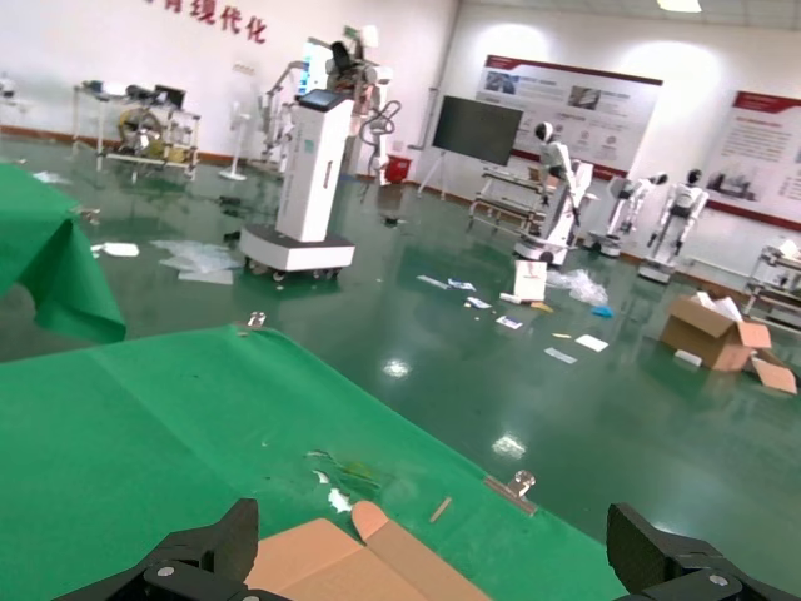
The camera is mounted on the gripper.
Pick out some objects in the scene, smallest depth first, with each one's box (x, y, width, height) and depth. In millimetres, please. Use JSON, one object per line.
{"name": "brown cardboard box", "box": [245, 501, 244, 100], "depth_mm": 441}
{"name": "metal binder clip", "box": [484, 471, 53, 45], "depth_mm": 643}
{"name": "metal binder clip", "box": [237, 312, 31, 25], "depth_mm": 918}
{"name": "black display screen", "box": [298, 89, 49, 24], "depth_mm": 2866}
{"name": "white paper sheet", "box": [178, 270, 56, 15], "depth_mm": 2949}
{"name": "white mobile robot", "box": [240, 90, 115, 192], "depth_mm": 2986}
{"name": "clear plastic bag", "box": [151, 240, 91, 34], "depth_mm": 3117}
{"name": "brown cardboard box", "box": [661, 297, 110, 75], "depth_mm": 3382}
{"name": "white paper sheet", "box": [576, 334, 32, 18], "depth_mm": 3484}
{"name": "clear plastic bag", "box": [547, 269, 61, 38], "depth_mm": 4663}
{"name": "metal cart", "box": [743, 247, 58, 86], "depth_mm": 4873}
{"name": "white mobile robot", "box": [514, 123, 79, 144], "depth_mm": 4876}
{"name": "metal cart", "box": [73, 85, 127, 94], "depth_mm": 5321}
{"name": "red and white poster", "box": [706, 91, 95, 139], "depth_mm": 5402}
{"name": "white humanoid robot", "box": [638, 169, 70, 115], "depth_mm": 5546}
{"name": "white humanoid robot", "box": [584, 173, 84, 85], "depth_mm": 5967}
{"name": "red and white poster", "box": [477, 55, 185, 124], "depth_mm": 6093}
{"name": "black display screen", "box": [433, 96, 90, 69], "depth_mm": 6229}

